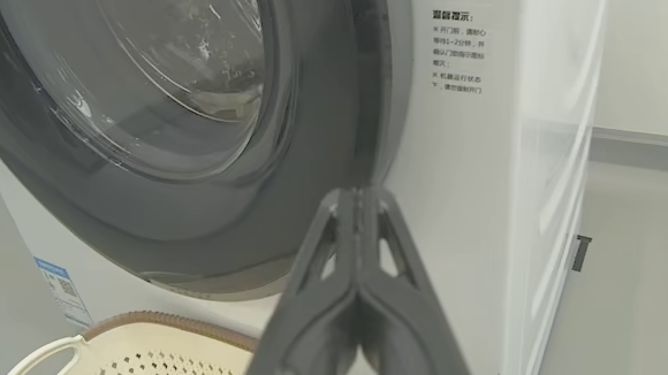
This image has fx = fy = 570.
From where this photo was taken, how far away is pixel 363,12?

27.4 centimetres.

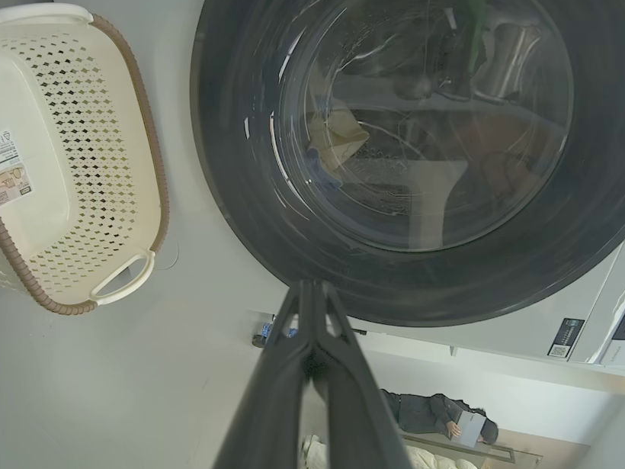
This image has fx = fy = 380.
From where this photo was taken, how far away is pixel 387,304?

46.0 centimetres.

